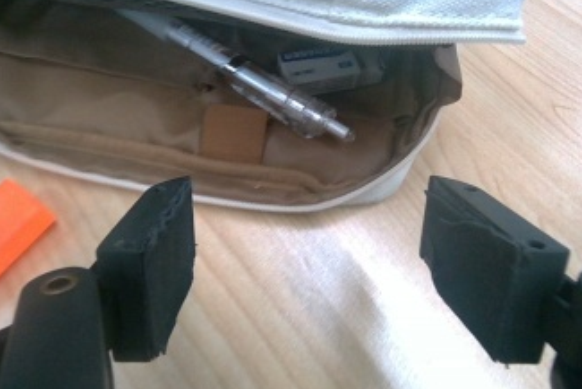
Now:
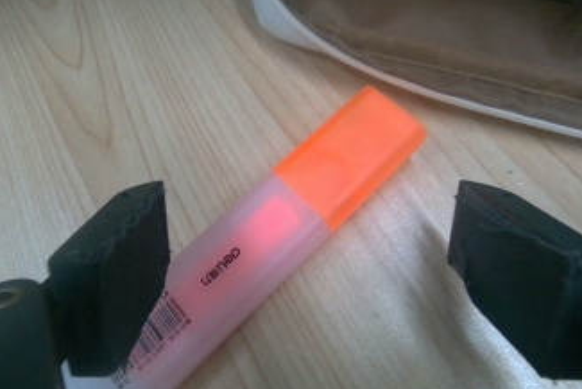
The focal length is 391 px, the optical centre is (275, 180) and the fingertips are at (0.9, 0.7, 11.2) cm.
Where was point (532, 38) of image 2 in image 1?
[155, 120]
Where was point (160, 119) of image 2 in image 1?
out of view
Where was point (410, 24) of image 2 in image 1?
[67, 114]
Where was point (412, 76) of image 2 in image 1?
[58, 159]
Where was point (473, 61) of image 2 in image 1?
[106, 142]
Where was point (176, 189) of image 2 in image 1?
out of view
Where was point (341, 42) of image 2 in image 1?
[3, 136]
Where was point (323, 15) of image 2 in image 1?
[5, 113]
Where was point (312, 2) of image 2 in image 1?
out of view
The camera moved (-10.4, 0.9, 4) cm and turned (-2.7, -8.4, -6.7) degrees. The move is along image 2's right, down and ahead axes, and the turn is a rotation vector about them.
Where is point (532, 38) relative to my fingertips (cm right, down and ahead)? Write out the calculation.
Same point in image 1: (155, 120)
Lens distortion: small
With the camera's turn undone = (155, 120) rotated by (2.7, 8.4, 6.7) degrees = (223, 93)
Shift in x = 223 - 532 = -309 px
Pixels from centre = 223 - 275 = -52 px
Depth = (focal length · move right - pixels from centre · move ahead) / shift = (391 · (-10.4) - (-52) · 4) / (-309) = (-4066.4 - (-208)) / (-309) = -3858.4 / (-309) = 12.5 cm
Right of the camera = (x - centre x) · depth / focal length = (532 - 275) · 12.5 / 391 = 8.2 cm
Down from the camera = (y - centre y) · depth / focal length = (38 - 180) · 12.5 / 391 = -4.5 cm
Offset = (right, down, depth) - fingertips = (8.2, -4.5, 12.5) - (0.9, 0.7, 11.2) = (7.3, -5.2, 1.3) cm
Would closing now pinch that exact spot? no
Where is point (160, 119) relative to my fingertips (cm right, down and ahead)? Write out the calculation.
Same point in image 1: out of view, so can't triangulate
Depth by eye ≈ 13.8 cm
Right of the camera = (x - centre x) · depth / focal length = (160 - 275) · 13.8 / 391 = -4.1 cm
Down from the camera = (y - centre y) · depth / focal length = (119 - 180) · 13.8 / 391 = -2.2 cm
Offset = (right, down, depth) - fingertips = (-4.1, -2.2, 13.8) - (0.9, 0.7, 11.2) = (-5.0, -2.9, 2.6) cm
Would closing now pinch that exact spot? no
